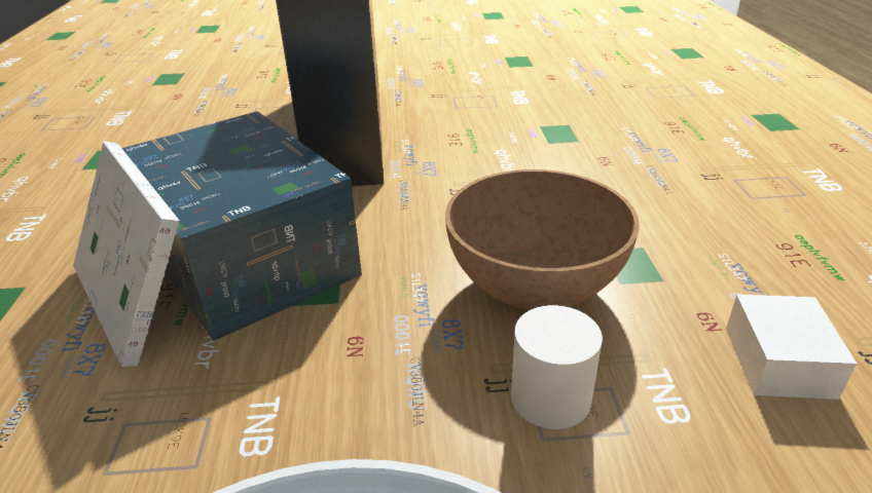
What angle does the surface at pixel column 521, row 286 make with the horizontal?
~78°.

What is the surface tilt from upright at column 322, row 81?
~0°.

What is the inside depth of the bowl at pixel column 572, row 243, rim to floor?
~3.8 cm.

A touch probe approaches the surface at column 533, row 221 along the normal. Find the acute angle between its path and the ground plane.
~35°.

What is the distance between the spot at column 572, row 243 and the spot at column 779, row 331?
~10.9 cm.

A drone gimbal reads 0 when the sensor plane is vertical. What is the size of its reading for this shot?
~35°.

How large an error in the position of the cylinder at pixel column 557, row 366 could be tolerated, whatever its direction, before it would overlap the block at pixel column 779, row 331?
~6.9 cm.

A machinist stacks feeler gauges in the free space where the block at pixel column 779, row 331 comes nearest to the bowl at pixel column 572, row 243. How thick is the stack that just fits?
~5.1 cm.

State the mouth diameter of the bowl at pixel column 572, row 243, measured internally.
~8.8 cm.

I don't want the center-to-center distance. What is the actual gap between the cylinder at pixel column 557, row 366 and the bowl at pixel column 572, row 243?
~1.3 cm.

